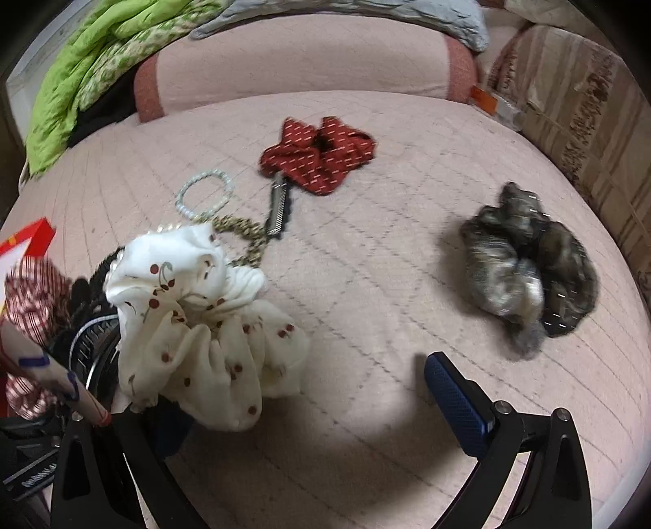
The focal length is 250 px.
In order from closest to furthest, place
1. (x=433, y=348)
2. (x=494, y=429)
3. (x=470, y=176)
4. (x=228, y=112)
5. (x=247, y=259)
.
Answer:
1. (x=494, y=429)
2. (x=433, y=348)
3. (x=247, y=259)
4. (x=470, y=176)
5. (x=228, y=112)

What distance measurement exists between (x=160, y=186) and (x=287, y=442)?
251mm

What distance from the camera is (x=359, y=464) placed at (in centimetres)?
9.1

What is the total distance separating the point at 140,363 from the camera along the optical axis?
0.203 ft

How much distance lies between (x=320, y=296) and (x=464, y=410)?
0.096 meters

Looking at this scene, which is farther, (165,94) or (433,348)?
(165,94)

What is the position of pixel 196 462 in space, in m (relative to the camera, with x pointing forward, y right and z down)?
(0.087, -0.061, 0.088)

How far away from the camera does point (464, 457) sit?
8.8cm

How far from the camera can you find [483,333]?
12.6cm

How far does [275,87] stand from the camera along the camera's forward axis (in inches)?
14.88

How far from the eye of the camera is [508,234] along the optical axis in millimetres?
115

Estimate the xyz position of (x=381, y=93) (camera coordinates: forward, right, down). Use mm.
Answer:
(362, 113, -351)

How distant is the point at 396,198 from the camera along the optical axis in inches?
7.36

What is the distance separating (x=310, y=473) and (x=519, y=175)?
0.373 metres

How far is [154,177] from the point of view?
0.706ft

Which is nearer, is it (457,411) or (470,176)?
(457,411)

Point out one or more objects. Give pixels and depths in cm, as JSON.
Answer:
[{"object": "red dotted scrunchie", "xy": [321, 150], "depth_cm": 18.0}, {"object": "cherry-print scrunchie", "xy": [203, 318], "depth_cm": 9.7}]

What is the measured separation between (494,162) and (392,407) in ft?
1.027
